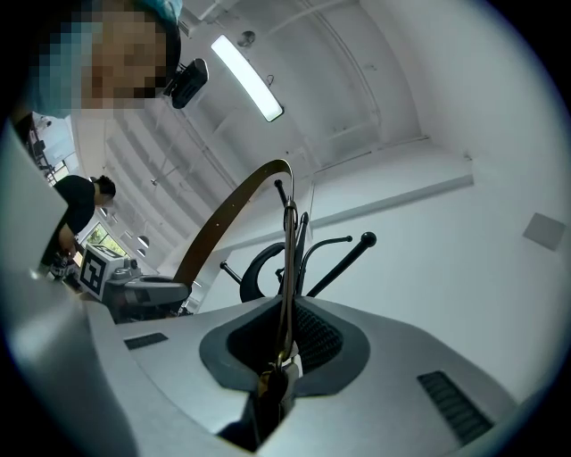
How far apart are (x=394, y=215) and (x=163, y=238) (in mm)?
7454

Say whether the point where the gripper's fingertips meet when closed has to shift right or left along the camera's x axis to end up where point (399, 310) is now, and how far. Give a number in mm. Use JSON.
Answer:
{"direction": "right", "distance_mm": 428}

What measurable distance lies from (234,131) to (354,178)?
1.900 m

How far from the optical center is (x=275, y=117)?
1.115m

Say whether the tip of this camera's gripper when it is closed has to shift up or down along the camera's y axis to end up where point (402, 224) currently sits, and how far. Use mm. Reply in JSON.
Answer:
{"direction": "up", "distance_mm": 72}

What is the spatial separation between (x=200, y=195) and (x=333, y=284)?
336.3 cm

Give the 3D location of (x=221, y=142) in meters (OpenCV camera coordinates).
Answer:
(-1.114, -1.444, 1.915)

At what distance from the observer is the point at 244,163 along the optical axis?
215.3 centimetres

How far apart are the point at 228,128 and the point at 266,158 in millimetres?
778

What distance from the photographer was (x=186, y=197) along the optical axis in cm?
310.2

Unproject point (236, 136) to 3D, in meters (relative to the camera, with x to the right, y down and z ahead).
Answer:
(-0.801, -1.445, 1.806)

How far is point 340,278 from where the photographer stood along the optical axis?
0.623 m

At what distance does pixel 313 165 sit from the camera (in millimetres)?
1722

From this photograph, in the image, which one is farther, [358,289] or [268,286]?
[268,286]

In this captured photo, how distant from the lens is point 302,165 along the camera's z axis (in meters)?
1.761

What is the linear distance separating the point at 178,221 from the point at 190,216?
991 mm

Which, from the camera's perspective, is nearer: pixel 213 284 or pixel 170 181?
pixel 213 284

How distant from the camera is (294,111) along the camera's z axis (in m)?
1.361

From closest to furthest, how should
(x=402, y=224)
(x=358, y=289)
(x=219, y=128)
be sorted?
(x=358, y=289) < (x=402, y=224) < (x=219, y=128)

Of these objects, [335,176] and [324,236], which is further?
[335,176]

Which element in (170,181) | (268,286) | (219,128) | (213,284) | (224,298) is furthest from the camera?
(170,181)

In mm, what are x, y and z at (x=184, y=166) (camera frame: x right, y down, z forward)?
(-2322, -1379, 2429)

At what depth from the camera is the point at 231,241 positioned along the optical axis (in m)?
1.627

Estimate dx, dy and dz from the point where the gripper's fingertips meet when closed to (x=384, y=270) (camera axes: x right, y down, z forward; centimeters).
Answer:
(44.3, 14.2, 41.3)

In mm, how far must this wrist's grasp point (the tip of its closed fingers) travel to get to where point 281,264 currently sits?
833

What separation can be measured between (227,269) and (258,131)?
204.6cm

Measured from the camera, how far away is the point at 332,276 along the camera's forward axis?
192 millimetres
